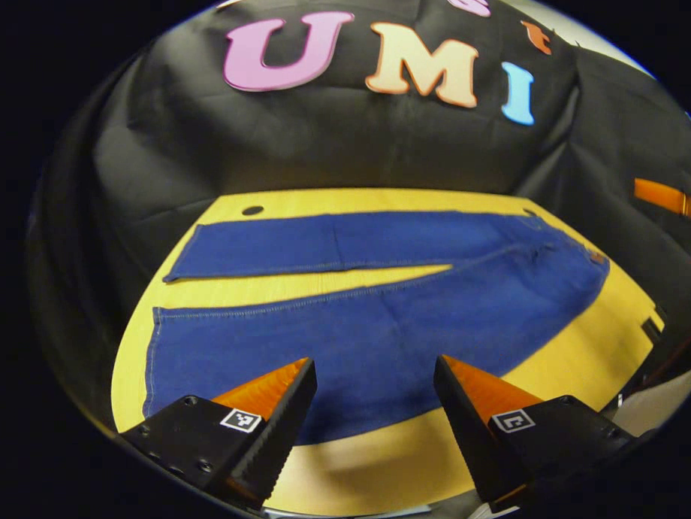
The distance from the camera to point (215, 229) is 42.0 cm.
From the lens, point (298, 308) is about 26.4 cm away.
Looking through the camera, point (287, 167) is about 54.8 cm away.
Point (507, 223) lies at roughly 48.0 cm from the camera.
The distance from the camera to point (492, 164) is 59.6 cm.
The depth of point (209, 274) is 31.3 cm.
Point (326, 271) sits 32.7 cm from the camera.
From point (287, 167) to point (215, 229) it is 25.3 cm.
